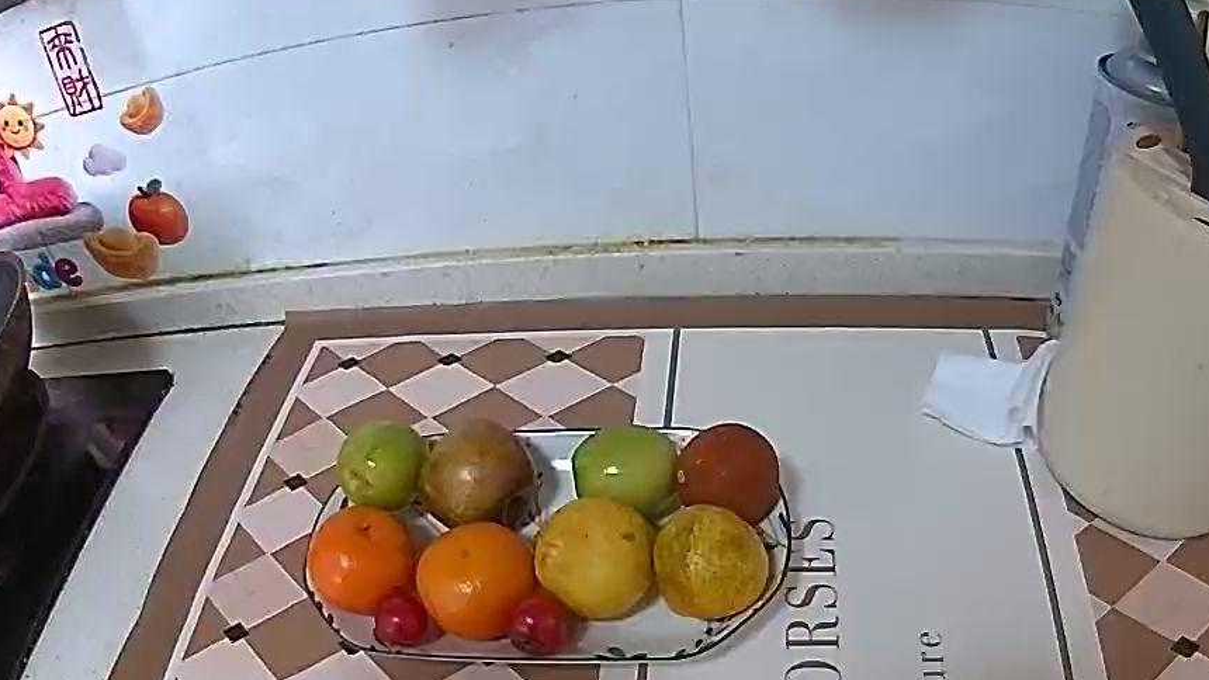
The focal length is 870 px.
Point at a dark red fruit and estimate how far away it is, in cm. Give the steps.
Pixel: (730, 471)
Opposite edges: (677, 455), (781, 482)
Size in the image = √((781 − 677)² + (482 − 455)²) = 107 px
Real size ≈ 5.6 cm
Distance = focal length × real size / size in the image = 870 × 5.6 / 107 = 45.5 cm
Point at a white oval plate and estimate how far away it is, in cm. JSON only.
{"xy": [678, 649], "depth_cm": 44.0}
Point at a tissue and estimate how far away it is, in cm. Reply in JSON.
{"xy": [987, 394], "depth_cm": 55.2}
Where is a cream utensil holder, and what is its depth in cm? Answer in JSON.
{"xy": [1184, 351], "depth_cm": 38.7}
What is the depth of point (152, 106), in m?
0.539
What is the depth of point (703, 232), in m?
0.624
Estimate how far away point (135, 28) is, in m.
0.488
